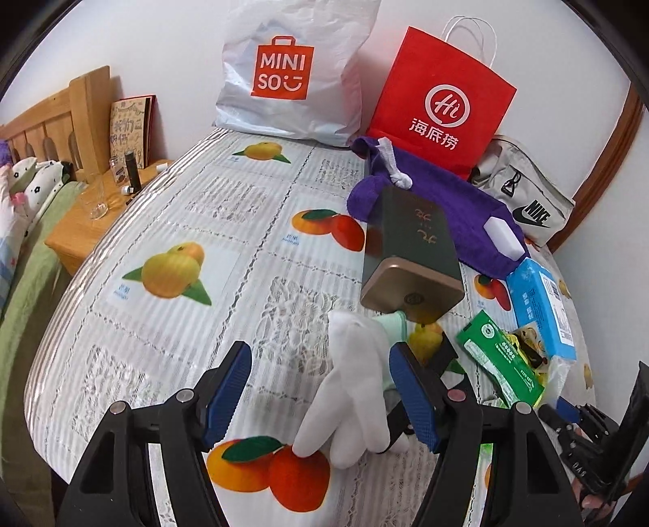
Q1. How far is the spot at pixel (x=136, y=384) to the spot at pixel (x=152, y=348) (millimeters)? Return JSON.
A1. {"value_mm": 32}

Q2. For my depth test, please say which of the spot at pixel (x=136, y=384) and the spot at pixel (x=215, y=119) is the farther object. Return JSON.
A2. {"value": "spot at pixel (x=215, y=119)"}

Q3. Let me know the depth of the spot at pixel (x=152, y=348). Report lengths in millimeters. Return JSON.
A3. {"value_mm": 150}

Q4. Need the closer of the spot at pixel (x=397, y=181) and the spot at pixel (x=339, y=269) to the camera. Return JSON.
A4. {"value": "spot at pixel (x=339, y=269)"}

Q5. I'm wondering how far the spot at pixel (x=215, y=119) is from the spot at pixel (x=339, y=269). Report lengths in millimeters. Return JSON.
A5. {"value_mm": 377}

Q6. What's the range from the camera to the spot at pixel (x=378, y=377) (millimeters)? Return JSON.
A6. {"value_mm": 145}

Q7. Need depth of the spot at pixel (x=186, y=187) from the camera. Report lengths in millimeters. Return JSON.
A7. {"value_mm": 254}

